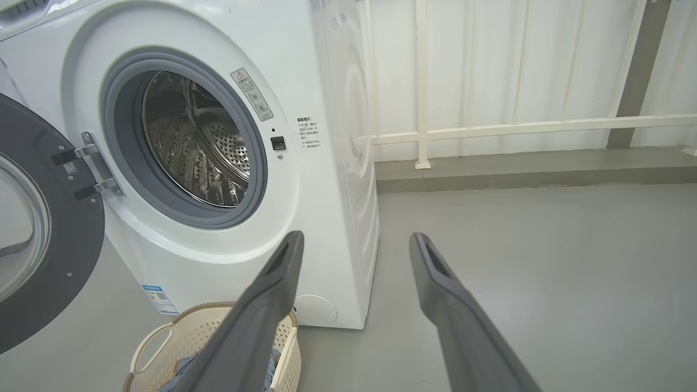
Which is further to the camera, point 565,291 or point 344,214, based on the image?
point 565,291

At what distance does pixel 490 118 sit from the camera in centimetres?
107.9

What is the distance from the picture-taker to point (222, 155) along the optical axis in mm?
708

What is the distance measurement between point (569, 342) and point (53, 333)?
129.6 cm

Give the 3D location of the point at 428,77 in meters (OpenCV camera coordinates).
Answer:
(0.320, -0.468, 1.063)

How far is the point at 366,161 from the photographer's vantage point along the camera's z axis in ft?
2.184

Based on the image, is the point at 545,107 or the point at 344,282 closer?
the point at 344,282

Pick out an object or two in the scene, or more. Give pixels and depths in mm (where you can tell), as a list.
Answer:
- door (32, 228)
- white railing (517, 128): 1043 mm

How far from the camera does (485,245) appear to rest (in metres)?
0.813

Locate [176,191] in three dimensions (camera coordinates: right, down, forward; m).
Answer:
(-0.359, -0.010, 0.565)

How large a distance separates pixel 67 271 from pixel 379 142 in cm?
102.9

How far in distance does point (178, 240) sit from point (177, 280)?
0.116m

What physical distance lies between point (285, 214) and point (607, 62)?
3.902 ft

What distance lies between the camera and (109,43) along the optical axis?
0.391 metres

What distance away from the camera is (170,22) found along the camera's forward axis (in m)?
0.364

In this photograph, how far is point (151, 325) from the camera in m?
0.712

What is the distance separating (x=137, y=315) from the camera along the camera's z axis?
0.755 meters

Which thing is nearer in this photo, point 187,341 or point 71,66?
point 71,66
